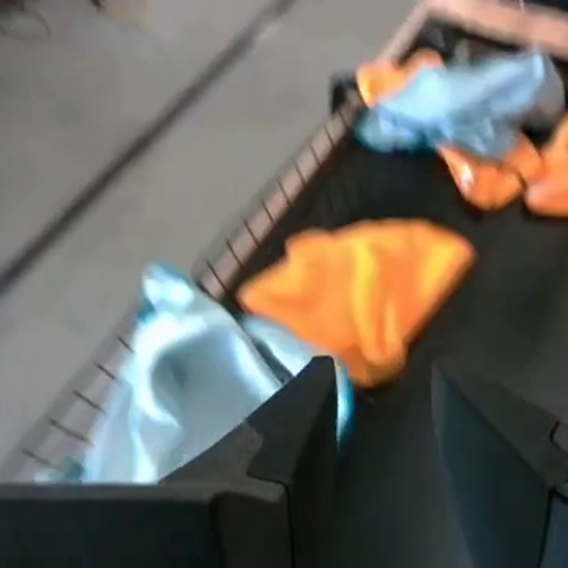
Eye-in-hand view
Sorting detections by x ascending, would the blue-grey cloth near (466, 104) come before or after an object sitting exactly at the image centre?
after
After a quarter turn to the right, which edge would the blue-grey cloth near (466, 104) be closer to, the top or bottom?
bottom
